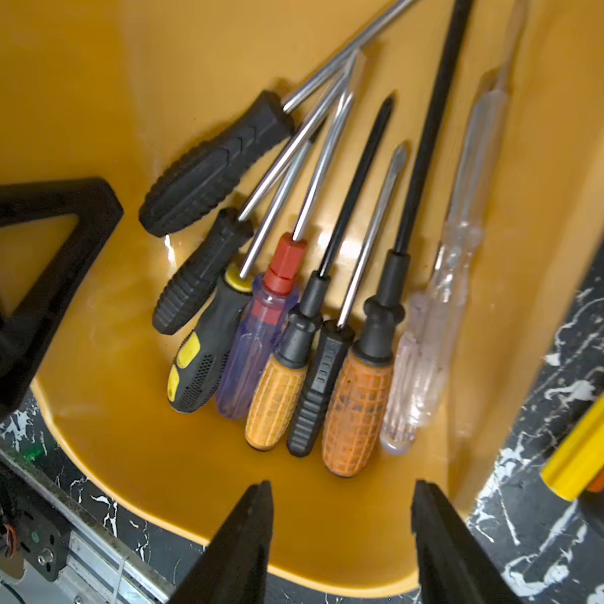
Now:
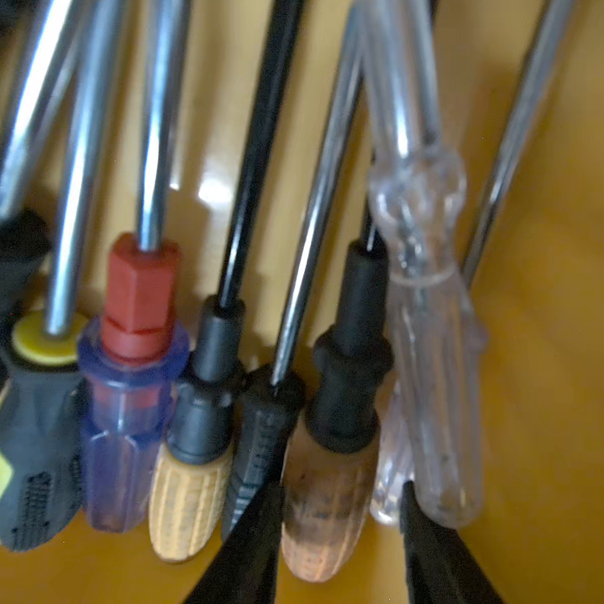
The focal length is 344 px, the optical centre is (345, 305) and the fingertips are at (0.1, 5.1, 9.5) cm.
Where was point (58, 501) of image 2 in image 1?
[210, 378]
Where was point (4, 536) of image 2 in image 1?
[180, 391]
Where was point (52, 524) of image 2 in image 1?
[202, 394]
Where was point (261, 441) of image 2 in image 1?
[326, 360]
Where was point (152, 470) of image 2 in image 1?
[262, 370]
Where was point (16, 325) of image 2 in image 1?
[227, 270]
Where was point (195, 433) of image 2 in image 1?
[293, 346]
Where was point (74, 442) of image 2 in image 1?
[230, 341]
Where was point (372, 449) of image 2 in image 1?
[389, 370]
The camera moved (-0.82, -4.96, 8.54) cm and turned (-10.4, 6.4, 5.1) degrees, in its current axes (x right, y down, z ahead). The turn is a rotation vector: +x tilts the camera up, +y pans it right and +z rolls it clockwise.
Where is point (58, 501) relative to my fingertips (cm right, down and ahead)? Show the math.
Match in image 1: (210, 378)
Lens distortion: small
Without the rotation = (210, 378) rotated by (10.4, -6.4, -5.1) degrees = (172, 330)
Parallax in y = 330 - 501 = -171 px
Pixels from centre = 330 - 305 = 25 px
Depth = (focal length * move down - pixels from centre * move ahead) / parallax = (344 * (-4.96) - 25 * 8.54) / (-171) = (-1706.24 - 213.5) / (-171) = -1919.74 / (-171) = 11.2 cm
Right of the camera: about -9.4 cm
Down from the camera: about 6.0 cm
Offset = (right, down, depth) - fingertips = (-9.4, 6.0, 11.2) - (0.1, 5.1, 9.5) = (-9.5, 0.9, 1.7) cm
Would the fingertips close on that exact spot? no
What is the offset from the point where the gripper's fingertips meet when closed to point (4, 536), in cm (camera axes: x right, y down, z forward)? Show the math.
Match in image 1: (180, 391)
Lens distortion: small
Without the rotation = (180, 391) rotated by (10.4, -6.4, -5.1) degrees = (142, 346)
Parallax in y = 346 - 536 = -190 px
Pixels from centre = 346 - 305 = 41 px
Depth = (focal length * move down - pixels from centre * move ahead) / parallax = (344 * (-4.96) - 41 * 8.54) / (-190) = (-1706.24 - 350.14) / (-190) = -2056.38 / (-190) = 10.8 cm
Right of the camera: about -10.7 cm
Down from the camera: about 6.8 cm
Offset = (right, down, depth) - fingertips = (-10.7, 6.8, 10.8) - (0.1, 5.1, 9.5) = (-10.8, 1.7, 1.3) cm
Would the fingertips close on that exact spot? no
